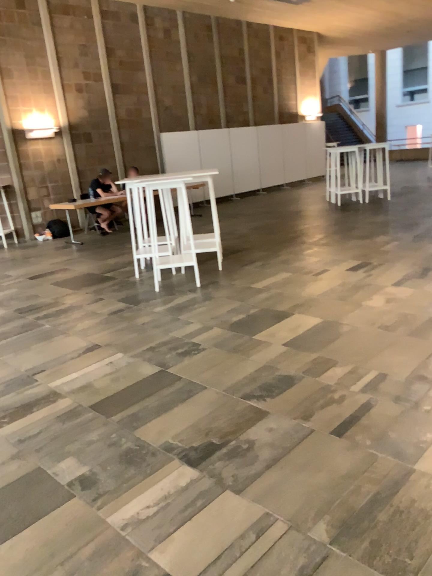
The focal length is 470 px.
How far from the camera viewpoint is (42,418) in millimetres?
2820

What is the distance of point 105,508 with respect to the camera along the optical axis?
6.69 ft

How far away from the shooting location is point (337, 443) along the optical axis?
2303 mm

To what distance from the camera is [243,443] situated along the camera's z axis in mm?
2385

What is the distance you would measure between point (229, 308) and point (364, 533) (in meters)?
2.70

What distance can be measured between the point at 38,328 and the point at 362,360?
2.89 metres

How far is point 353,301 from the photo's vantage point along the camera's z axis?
418 centimetres

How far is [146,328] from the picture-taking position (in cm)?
407

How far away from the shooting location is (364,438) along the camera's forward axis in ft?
7.59

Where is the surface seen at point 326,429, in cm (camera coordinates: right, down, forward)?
(57, 76, 242)

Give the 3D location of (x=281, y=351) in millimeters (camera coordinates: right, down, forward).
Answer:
(475, 497, 3389)

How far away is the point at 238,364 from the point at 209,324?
834 millimetres

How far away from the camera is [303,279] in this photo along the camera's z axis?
4.93 metres

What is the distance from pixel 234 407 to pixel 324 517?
945 mm

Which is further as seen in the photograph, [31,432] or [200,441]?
[31,432]

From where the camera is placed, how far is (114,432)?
2604mm

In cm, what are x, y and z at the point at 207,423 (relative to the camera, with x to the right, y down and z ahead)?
(-4, 78, 260)

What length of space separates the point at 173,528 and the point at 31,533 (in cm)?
59

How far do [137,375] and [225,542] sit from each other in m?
1.60
